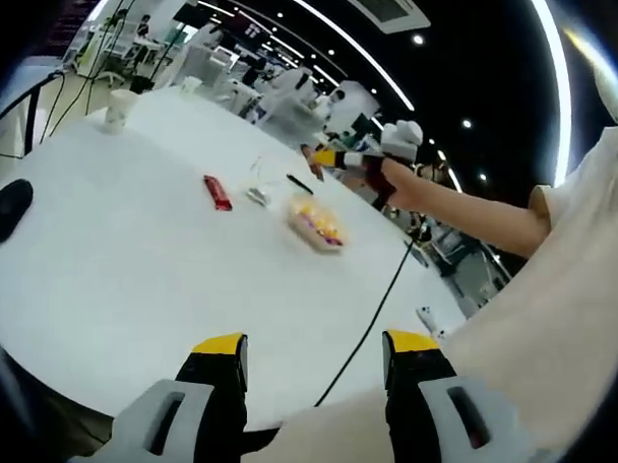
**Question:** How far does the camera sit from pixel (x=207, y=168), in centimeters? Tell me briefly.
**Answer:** The camera sees pixel (x=207, y=168) at a depth of 45 centimeters.

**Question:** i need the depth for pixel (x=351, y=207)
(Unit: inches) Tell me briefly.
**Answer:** Relative to the camera, pixel (x=351, y=207) sits at a depth of 42 inches.

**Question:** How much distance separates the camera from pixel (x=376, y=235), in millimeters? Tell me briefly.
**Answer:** From the viewpoint of this photo, pixel (x=376, y=235) is 1022 millimeters away.

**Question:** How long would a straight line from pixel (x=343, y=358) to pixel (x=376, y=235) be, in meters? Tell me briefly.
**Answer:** The 3D distance between pixel (x=343, y=358) and pixel (x=376, y=235) comes to 0.78 meters.

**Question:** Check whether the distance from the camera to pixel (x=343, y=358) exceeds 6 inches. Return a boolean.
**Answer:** true

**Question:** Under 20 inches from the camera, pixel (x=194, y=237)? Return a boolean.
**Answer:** true

